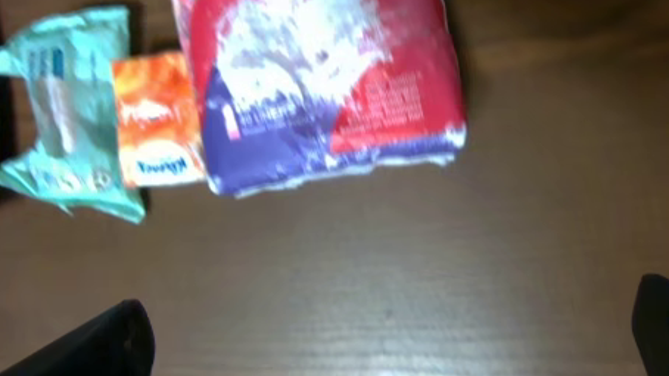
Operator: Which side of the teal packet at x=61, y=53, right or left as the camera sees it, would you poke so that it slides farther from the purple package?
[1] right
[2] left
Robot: [1]
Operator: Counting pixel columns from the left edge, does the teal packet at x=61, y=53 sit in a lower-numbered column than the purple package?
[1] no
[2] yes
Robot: [2]
